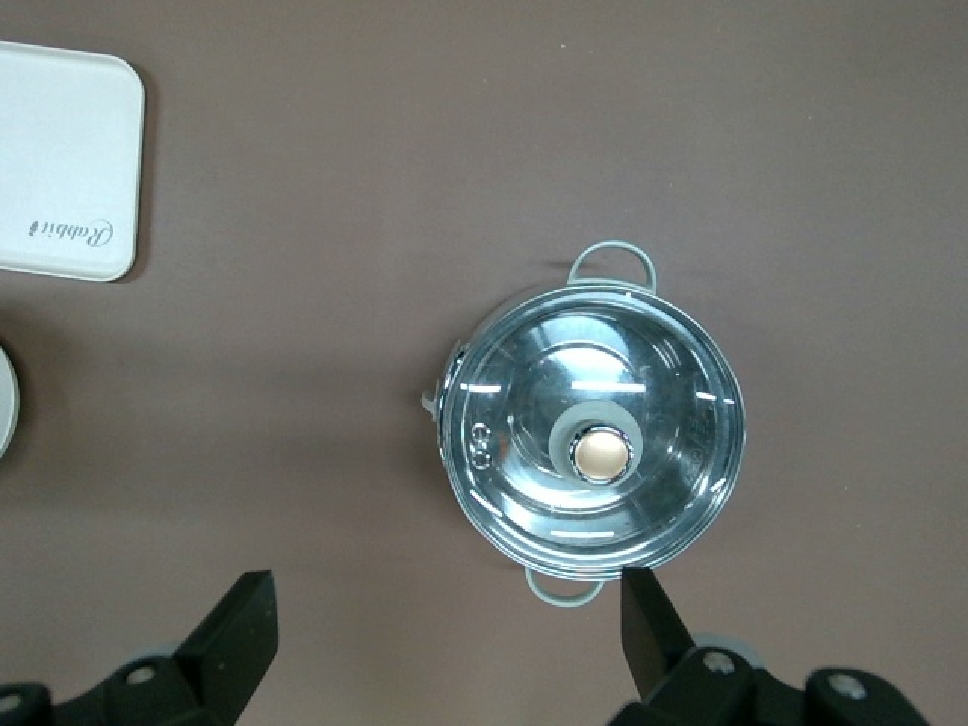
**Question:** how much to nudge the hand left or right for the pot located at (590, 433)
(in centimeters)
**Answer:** Right: 8.7 cm

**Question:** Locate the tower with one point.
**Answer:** Not in this picture

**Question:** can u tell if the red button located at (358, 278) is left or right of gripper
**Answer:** Not visible

